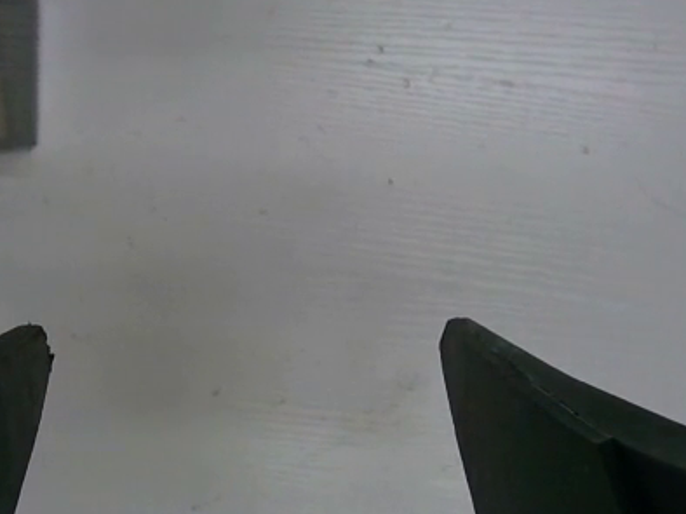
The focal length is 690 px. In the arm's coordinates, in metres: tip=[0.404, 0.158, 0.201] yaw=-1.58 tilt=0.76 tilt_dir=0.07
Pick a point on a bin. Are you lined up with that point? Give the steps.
Bin: at (6, 53)
Spot straight below the gripper: (284, 246)
Offset right in the picture: about -0.118 m
Offset up in the picture: about 0.087 m
Picture right, in the arm's axes = (cos(yaw), sin(yaw)) = (cos(-1.58), sin(-1.58)) = (-0.009, -1.000)
Picture up, in the arm's axes = (-sin(yaw), cos(yaw)) = (1.000, -0.009)
Move = offset right * picture right + offset up * picture up = -0.118 * (-0.009, -1.000) + 0.087 * (1.000, -0.009) = (0.088, 0.117) m
Target = tip + move = (0.404, 0.158) + (0.088, 0.117) = (0.492, 0.275) m
Length of the move = sqrt(0.088^2 + 0.117^2) = 0.146 m
Lined up (within 0.02 m)? 0.146 >= 0.02, so no
